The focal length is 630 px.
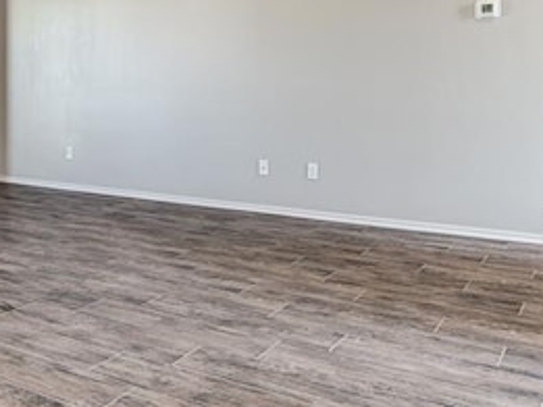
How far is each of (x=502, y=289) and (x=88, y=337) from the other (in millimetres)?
2038

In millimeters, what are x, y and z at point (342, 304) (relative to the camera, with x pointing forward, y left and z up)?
(3139, -315, -450)

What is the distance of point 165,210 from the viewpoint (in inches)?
205

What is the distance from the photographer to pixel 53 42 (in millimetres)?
5966

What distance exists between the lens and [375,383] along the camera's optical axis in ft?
7.74

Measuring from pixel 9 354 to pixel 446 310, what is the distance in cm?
190

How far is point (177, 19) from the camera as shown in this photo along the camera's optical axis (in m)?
5.26

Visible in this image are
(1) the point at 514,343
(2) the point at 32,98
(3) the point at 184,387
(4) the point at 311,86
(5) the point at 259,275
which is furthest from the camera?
(2) the point at 32,98

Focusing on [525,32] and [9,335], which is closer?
[9,335]

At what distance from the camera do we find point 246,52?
502 centimetres

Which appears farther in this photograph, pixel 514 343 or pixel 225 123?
pixel 225 123

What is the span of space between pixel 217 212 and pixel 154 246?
1.13m

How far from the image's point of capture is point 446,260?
3.91 meters

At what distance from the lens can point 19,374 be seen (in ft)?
7.54

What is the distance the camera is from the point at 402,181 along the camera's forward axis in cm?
463

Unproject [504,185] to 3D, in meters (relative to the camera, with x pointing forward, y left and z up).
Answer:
(4.34, -1.49, 0.15)

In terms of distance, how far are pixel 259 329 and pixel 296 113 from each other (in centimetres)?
244

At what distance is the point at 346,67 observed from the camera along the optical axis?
15.3 ft

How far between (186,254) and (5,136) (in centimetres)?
359

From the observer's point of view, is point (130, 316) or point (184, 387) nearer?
point (184, 387)

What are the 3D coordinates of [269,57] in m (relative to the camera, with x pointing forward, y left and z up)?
(4.92, 0.03, 1.17)

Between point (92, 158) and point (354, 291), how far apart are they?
346 cm

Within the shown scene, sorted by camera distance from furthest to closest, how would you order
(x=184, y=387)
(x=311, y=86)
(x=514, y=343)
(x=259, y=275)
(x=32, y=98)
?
(x=32, y=98)
(x=311, y=86)
(x=259, y=275)
(x=514, y=343)
(x=184, y=387)
